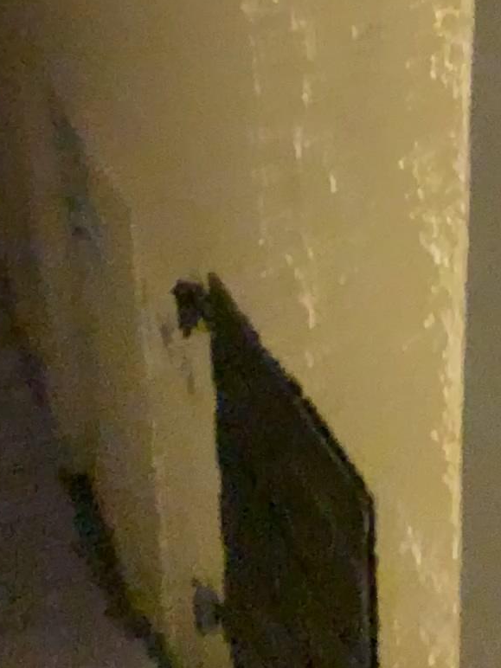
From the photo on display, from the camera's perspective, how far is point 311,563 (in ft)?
5.55

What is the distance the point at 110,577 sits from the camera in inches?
155

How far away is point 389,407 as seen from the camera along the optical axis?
4.26 feet

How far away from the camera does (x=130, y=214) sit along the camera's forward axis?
2.74 meters

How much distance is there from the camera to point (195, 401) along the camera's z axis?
223 centimetres

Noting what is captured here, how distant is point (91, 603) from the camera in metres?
3.69

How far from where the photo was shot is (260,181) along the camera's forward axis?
1.65m

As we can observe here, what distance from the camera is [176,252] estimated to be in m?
2.27

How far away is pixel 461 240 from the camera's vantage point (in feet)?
3.49
